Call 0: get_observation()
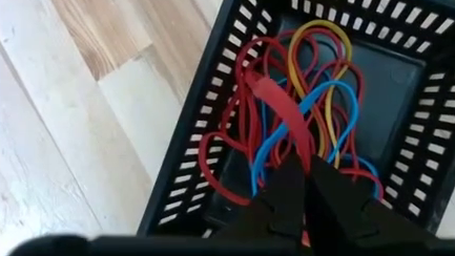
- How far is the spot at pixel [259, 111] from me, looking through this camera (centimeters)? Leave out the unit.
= 17.5
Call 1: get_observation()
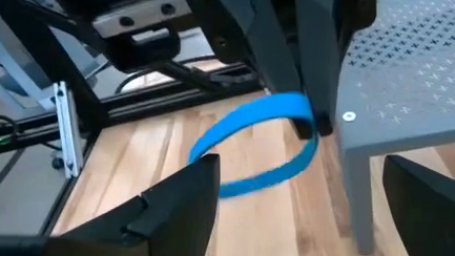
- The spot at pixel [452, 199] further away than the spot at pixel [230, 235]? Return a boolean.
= false
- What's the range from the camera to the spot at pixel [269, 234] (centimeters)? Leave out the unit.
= 36.9
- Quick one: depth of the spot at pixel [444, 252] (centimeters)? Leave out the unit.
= 7.1
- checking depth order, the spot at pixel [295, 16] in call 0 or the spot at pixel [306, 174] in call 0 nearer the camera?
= spot at pixel [306, 174] in call 0
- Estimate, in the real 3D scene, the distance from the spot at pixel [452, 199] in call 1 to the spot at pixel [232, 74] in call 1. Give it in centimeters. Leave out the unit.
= 54.2
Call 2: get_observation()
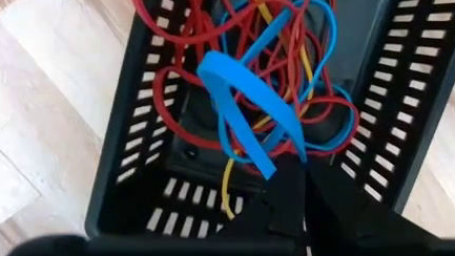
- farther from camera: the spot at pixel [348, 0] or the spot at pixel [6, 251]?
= spot at pixel [6, 251]
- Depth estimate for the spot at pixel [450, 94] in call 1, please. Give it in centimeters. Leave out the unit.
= 22.1
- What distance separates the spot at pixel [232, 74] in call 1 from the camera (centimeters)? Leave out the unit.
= 59.7
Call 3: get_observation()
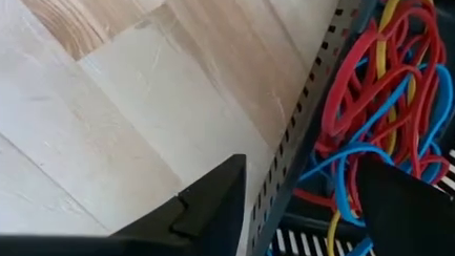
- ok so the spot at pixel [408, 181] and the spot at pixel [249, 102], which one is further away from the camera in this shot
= spot at pixel [249, 102]
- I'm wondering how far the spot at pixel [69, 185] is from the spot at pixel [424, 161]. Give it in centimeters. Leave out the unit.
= 16.3
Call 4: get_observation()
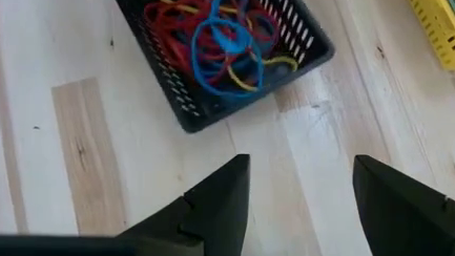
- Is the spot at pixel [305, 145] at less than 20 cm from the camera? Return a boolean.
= false
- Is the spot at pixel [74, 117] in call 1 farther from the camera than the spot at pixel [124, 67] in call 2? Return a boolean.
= true
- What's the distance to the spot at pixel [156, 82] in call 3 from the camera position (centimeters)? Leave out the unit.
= 15.0
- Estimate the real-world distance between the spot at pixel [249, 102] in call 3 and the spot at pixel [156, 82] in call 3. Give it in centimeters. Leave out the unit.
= 4.1
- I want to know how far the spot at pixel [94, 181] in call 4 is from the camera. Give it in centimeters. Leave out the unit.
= 28.9
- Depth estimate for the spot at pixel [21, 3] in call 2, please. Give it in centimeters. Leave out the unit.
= 17.1
